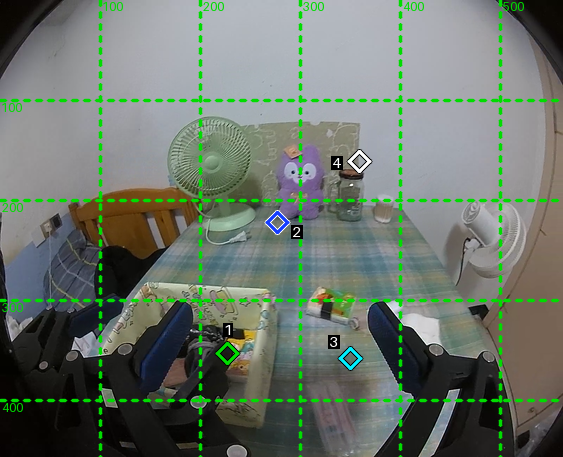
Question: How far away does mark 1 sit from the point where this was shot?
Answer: Its depth is about 4.1 inches.

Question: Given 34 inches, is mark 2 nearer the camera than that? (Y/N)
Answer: Y

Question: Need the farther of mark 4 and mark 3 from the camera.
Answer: Mark 4 is further.

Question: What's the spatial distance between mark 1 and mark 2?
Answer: 21.5 inches

